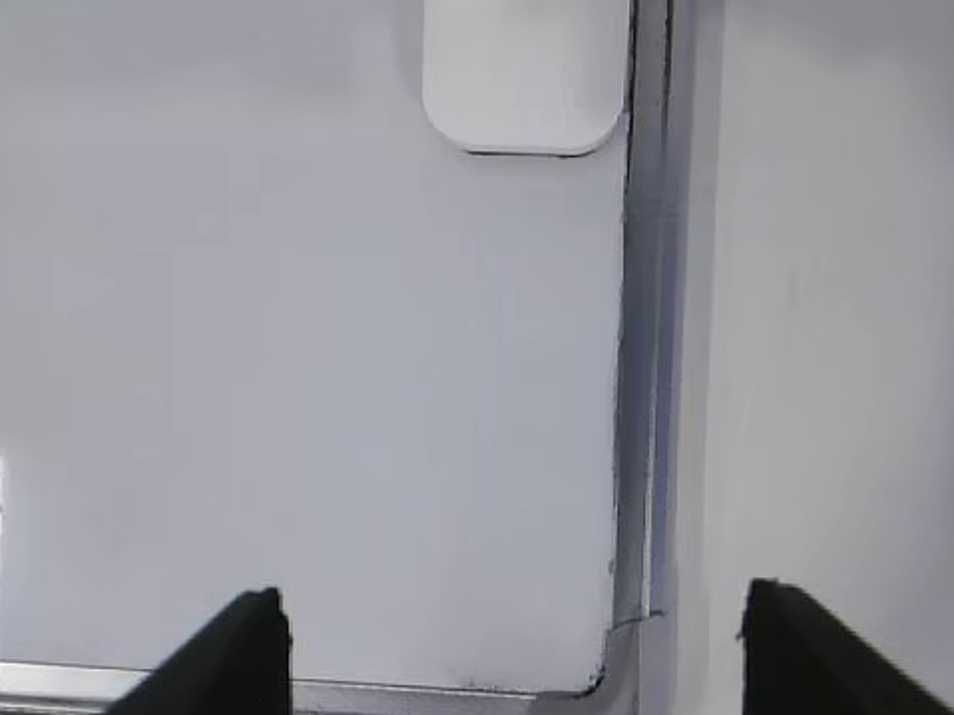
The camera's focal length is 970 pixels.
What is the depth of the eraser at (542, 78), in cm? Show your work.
True size ≈ 6.6 cm
Edge pixels: (423, 78), (626, 78)
Size in the image = 626 − 423 = 203 px
Depth = focal length × true size ÷ size in the image = 970 × 6.6 ÷ 203 = 31.5 cm
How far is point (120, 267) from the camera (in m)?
0.340
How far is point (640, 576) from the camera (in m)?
0.318
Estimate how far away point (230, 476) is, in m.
0.336
